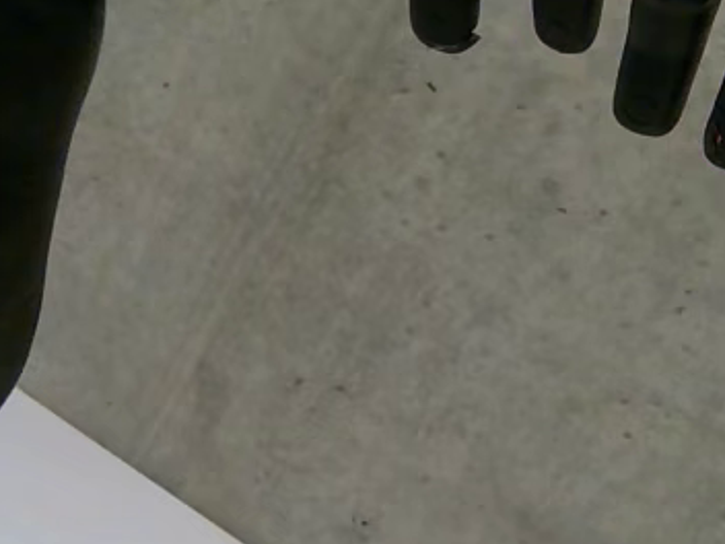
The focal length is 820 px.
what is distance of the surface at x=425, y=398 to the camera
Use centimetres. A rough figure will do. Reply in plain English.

The estimated depth of the surface at x=425, y=398 from the camera is 68 cm.

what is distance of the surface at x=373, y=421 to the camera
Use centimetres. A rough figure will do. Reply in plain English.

The estimated depth of the surface at x=373, y=421 from the camera is 69 cm.

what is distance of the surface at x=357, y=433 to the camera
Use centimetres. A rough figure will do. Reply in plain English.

The estimated depth of the surface at x=357, y=433 from the camera is 69 cm.

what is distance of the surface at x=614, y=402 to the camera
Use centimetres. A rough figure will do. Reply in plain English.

The estimated depth of the surface at x=614, y=402 from the camera is 63 cm.

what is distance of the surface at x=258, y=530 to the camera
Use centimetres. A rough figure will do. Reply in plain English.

The estimated depth of the surface at x=258, y=530 from the camera is 72 cm.

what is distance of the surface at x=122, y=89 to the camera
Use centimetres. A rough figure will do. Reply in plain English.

The estimated depth of the surface at x=122, y=89 from the camera is 75 cm.

